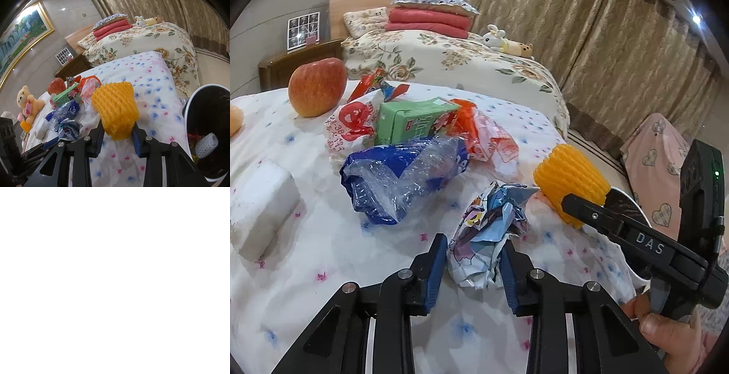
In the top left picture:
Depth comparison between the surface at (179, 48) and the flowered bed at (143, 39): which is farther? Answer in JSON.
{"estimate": "flowered bed at (143, 39)"}

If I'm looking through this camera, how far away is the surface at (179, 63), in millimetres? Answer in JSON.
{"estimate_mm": 531}

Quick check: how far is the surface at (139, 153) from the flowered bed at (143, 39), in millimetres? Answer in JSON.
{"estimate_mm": 829}

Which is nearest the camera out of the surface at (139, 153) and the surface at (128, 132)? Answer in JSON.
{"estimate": "surface at (139, 153)"}

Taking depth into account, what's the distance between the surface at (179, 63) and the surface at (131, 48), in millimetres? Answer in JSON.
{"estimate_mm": 469}

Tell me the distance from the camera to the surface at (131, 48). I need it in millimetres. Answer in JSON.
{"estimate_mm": 756}

